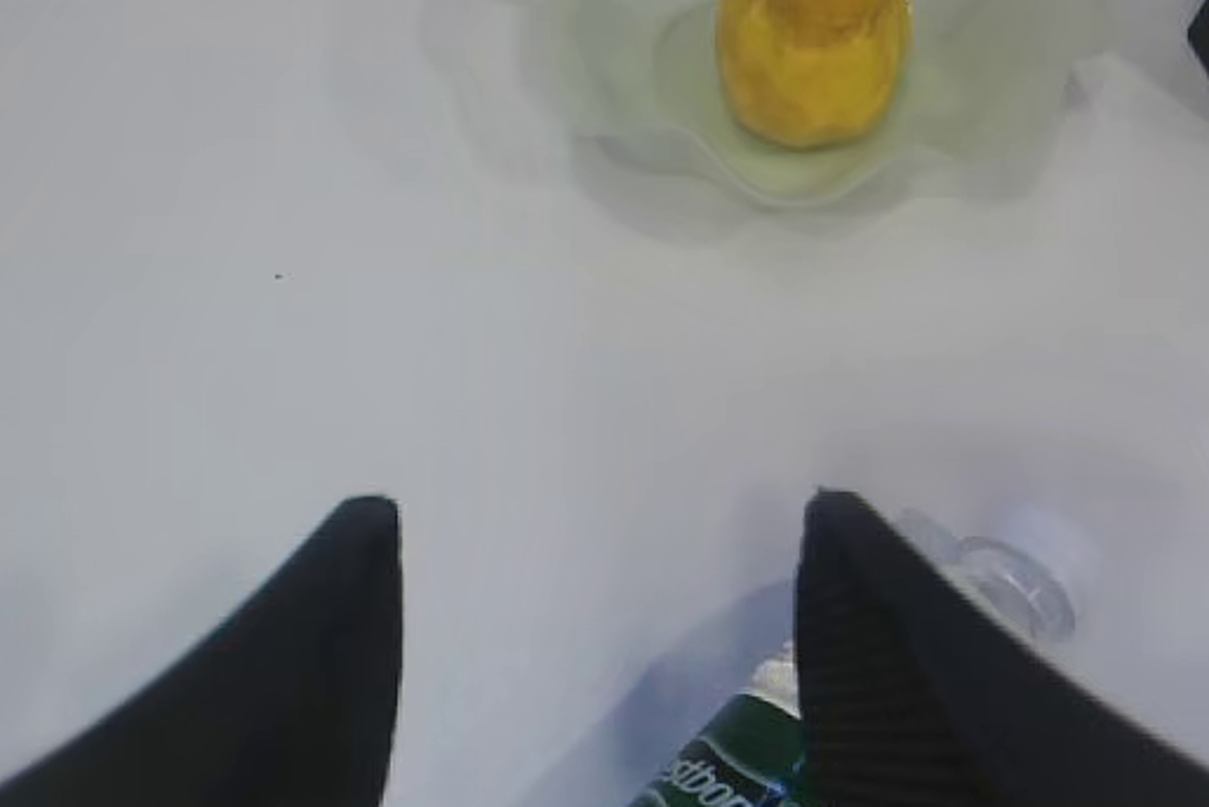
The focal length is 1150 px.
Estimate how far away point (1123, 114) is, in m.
0.447
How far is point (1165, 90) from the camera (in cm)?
45.6
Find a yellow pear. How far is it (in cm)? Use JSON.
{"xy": [815, 17], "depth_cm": 37.9}
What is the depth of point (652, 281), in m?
0.391
